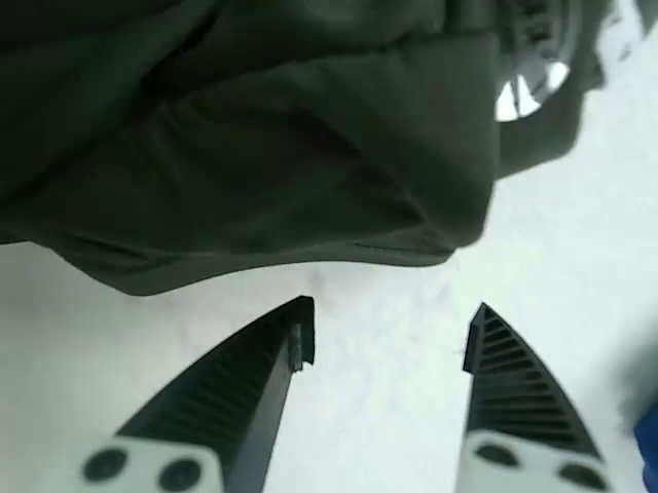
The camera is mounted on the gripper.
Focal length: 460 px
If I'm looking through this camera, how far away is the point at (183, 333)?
I'd estimate 0.172 m.

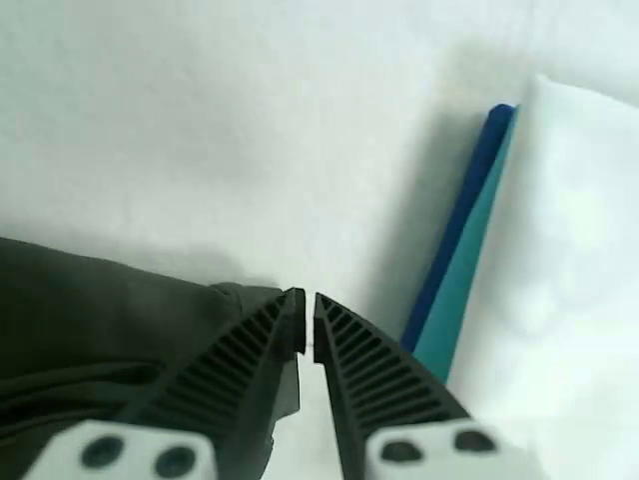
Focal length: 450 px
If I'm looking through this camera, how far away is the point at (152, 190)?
I'd estimate 0.164 m.

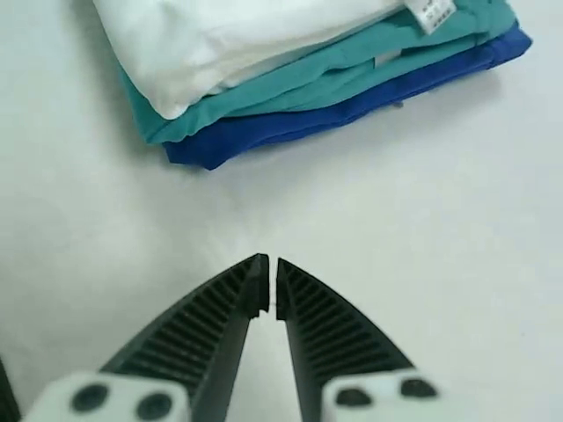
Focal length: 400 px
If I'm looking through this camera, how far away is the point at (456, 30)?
I'd estimate 0.154 m.

